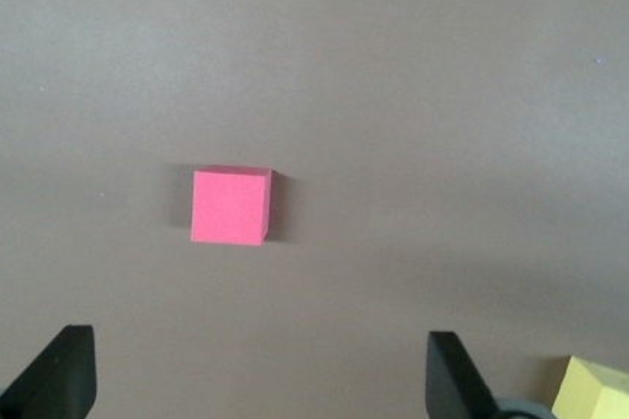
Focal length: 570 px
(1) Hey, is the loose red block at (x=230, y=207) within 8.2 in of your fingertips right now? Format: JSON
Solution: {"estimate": false}
